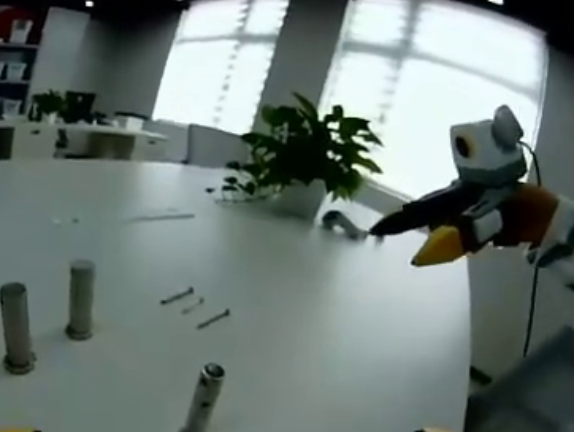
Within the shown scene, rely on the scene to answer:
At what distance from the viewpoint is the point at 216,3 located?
3686 mm

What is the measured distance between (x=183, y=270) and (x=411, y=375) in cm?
31.1

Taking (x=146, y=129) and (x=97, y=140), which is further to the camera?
(x=146, y=129)

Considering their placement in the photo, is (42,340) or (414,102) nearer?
(42,340)

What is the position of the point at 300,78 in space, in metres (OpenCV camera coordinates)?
(0.168, -1.280, 2.957)

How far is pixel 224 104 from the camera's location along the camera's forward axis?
11.777ft

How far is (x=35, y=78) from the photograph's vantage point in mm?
3795

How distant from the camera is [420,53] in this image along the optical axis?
242.0cm

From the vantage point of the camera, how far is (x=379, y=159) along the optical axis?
264.3 cm

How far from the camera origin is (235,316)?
1.126 ft

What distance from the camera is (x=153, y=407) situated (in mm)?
186

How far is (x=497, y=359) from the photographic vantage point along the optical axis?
1997 mm

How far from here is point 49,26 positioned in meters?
3.72

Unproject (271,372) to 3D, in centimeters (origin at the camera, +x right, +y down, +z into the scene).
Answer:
(-1.0, 13.6, 27.3)

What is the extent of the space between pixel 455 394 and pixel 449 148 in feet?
7.84

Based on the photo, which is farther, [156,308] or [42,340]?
[156,308]

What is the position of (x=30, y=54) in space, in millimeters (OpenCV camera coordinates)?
(-3562, -2741, 3584)

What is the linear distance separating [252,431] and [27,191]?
0.62 metres

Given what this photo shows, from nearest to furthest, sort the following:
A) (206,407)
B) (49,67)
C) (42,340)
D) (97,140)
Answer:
1. (206,407)
2. (42,340)
3. (97,140)
4. (49,67)

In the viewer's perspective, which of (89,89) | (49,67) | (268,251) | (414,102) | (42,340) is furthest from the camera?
(89,89)

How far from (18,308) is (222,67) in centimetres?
392.2

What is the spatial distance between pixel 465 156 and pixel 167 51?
4802 millimetres

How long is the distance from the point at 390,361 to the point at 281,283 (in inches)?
7.53
